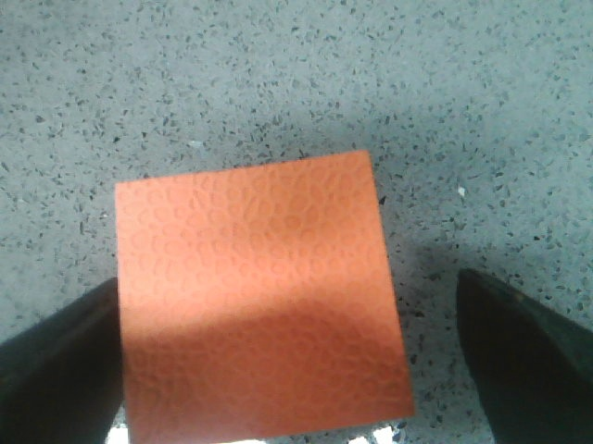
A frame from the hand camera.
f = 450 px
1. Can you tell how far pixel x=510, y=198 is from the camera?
Approx. 165 millimetres.
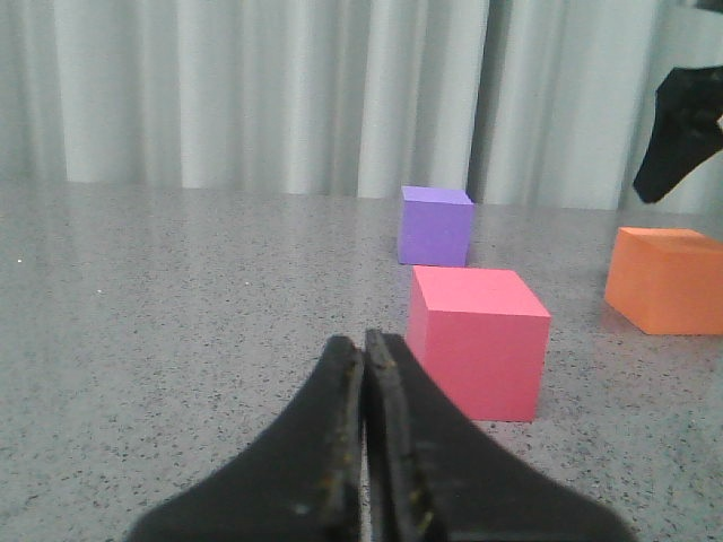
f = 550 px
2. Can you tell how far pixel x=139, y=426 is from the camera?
Approx. 263 millimetres.
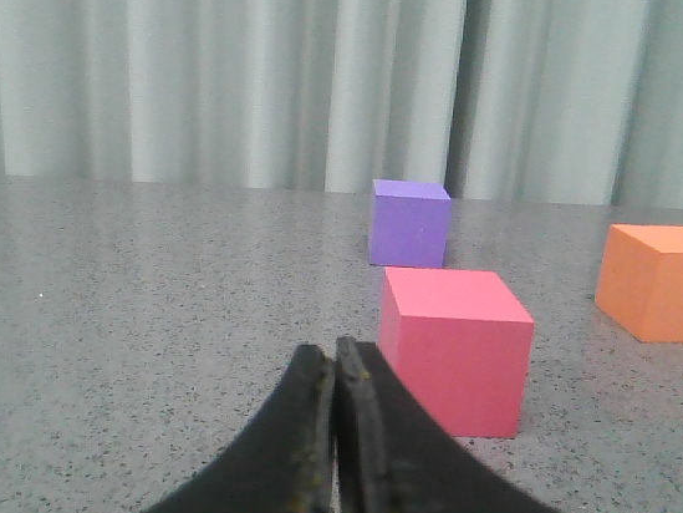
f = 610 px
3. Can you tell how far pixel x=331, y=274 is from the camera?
Approx. 475 millimetres.
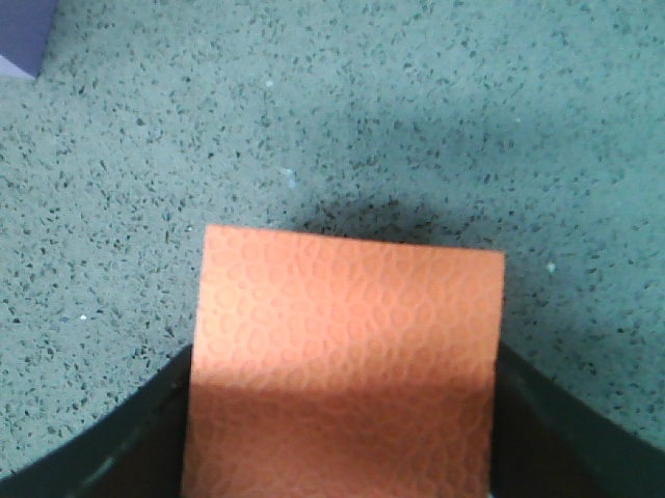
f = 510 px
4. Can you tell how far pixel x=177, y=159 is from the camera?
Approx. 194 millimetres.
